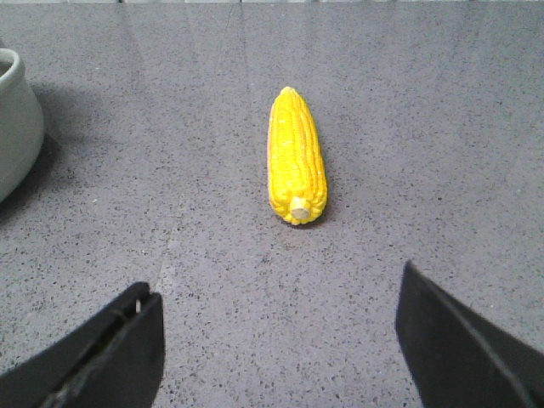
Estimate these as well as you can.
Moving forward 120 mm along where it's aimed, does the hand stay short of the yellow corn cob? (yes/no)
Yes.
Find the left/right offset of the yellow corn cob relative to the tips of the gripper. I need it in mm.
19 mm right.
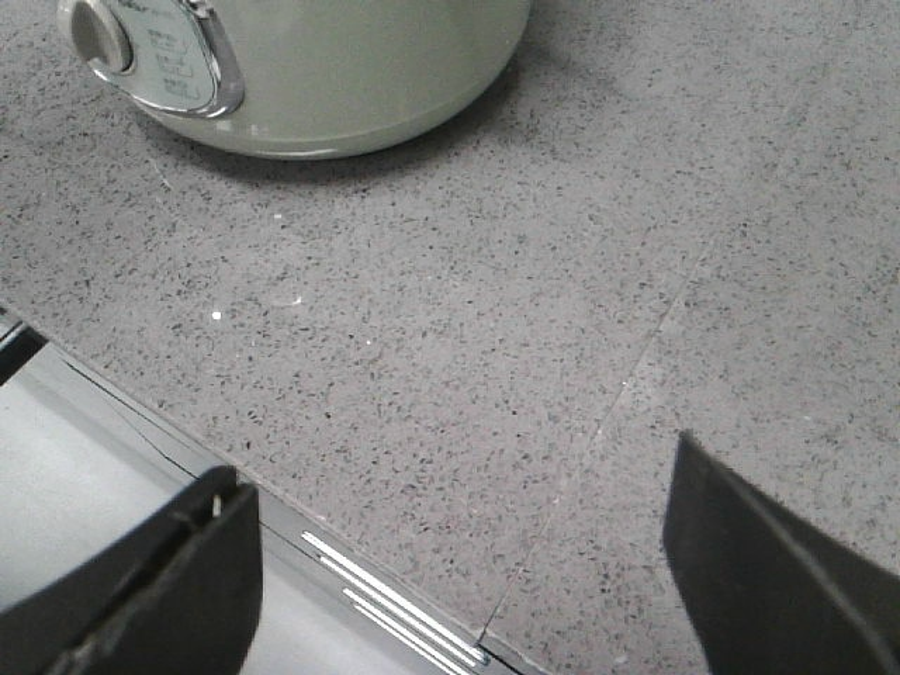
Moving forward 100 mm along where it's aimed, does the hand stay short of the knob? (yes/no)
Yes.
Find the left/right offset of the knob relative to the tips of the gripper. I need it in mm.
155 mm left.
